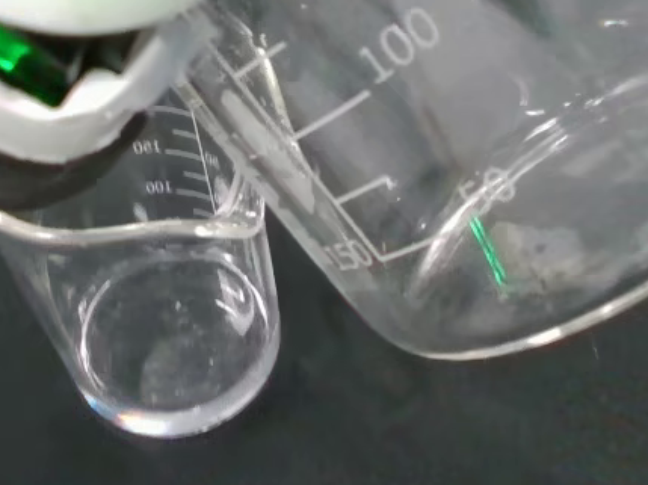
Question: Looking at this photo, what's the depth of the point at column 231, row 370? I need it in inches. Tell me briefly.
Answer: In this image, the depth of the point at column 231, row 370 is roughly 11.0in.

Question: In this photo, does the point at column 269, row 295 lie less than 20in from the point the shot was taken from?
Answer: yes

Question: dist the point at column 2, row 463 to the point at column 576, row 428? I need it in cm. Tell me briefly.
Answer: Straight-line distance, the point at column 2, row 463 to the point at column 576, row 428: 16.5cm.

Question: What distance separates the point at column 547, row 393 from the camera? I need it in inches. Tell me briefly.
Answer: The range from the camera to the point at column 547, row 393 is 10.7in.

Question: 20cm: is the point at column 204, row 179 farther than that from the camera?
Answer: yes

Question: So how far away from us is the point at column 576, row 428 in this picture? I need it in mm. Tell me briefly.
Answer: The distance between the lens and the point at column 576, row 428 is 266mm.

